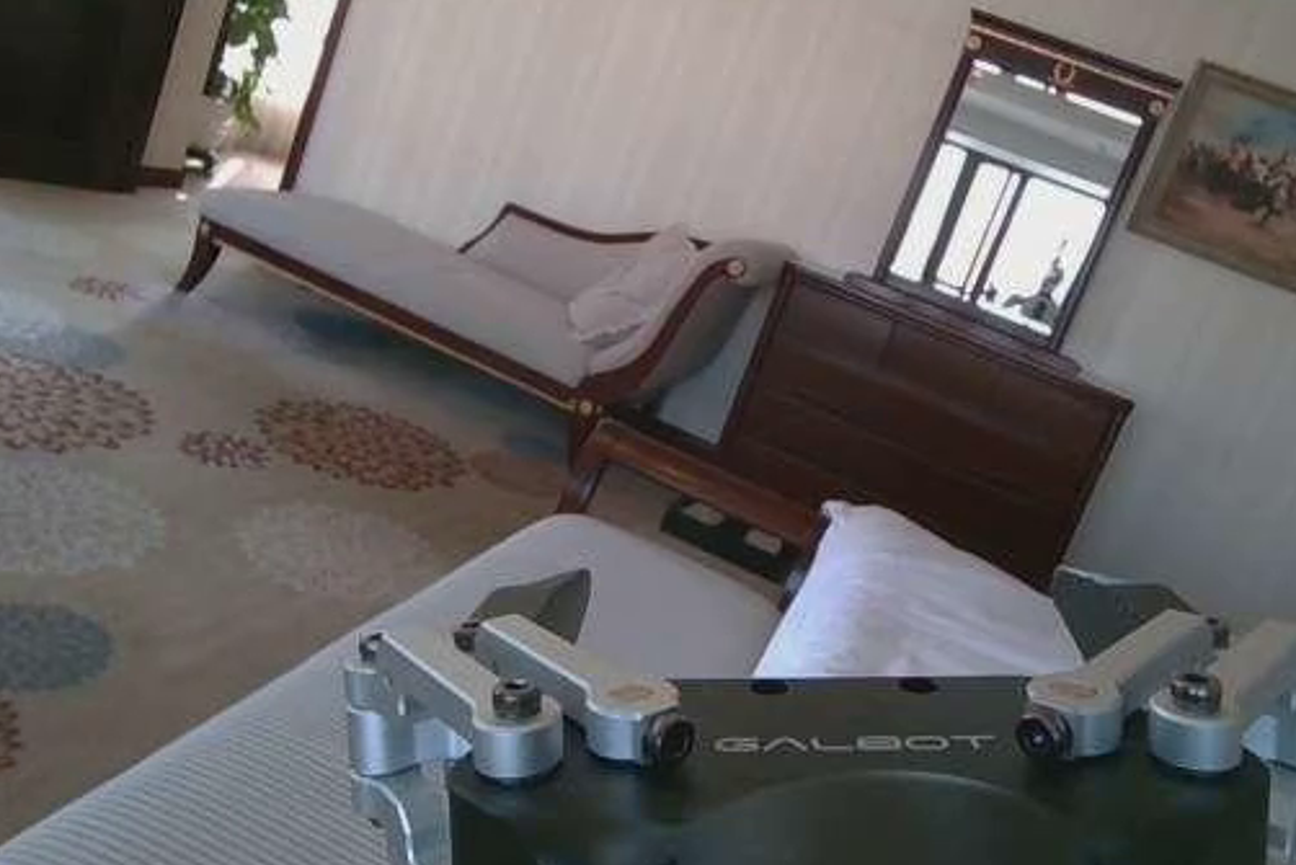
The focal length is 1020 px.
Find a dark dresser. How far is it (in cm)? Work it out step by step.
Pixel: (886, 401)
Edge pixels: (754, 358), (1091, 488)
Span in pixels = √((1091 − 754)² + (488 − 358)²) = 361 px
Physical span ≈ 113.3 cm
Distance from the camera = focal length × physical span ÷ span in pixels = 1020 × 113.3 ÷ 361 = 320.1 cm
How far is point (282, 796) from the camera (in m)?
0.91
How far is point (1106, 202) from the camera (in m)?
3.48
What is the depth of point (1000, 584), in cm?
163.3
